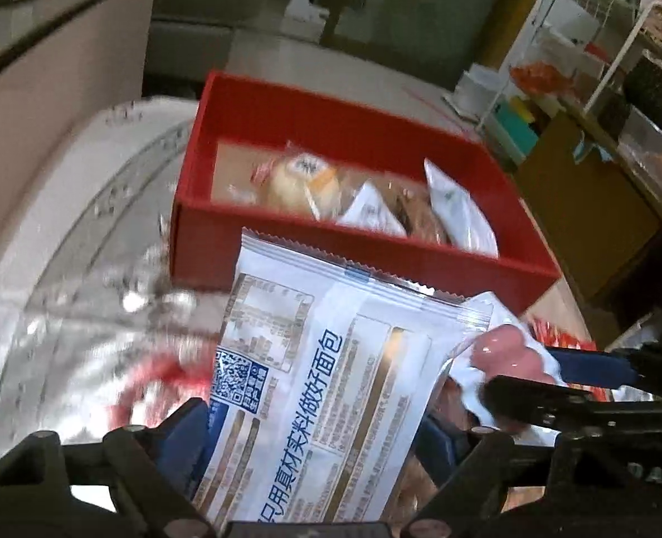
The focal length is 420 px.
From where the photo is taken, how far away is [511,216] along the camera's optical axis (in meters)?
0.356

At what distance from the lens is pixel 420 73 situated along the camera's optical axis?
1.873 metres

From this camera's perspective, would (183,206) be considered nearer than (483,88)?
Yes

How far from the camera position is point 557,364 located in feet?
0.624

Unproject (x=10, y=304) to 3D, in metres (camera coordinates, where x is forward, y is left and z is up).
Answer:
(0.218, 0.213, -0.018)

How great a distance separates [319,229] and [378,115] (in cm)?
20.2

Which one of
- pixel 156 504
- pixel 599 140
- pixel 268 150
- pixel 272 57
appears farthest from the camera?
pixel 272 57

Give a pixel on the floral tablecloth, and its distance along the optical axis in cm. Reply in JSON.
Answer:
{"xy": [42, 324], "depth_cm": 21.8}

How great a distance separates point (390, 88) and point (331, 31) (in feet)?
1.559

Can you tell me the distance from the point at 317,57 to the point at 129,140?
1460 millimetres

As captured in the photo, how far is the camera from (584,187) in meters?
0.774

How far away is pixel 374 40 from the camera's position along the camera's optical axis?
1.771m

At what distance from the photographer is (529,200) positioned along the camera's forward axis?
0.950m

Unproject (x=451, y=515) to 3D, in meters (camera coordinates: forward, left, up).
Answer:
(0.062, -0.022, -0.042)

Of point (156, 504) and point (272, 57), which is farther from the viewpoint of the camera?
point (272, 57)

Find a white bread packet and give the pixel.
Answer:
[337, 369]

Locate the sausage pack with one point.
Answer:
[505,352]

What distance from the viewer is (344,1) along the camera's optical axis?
5.427ft

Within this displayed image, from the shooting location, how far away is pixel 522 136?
1166 mm

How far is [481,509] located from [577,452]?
0.032 metres
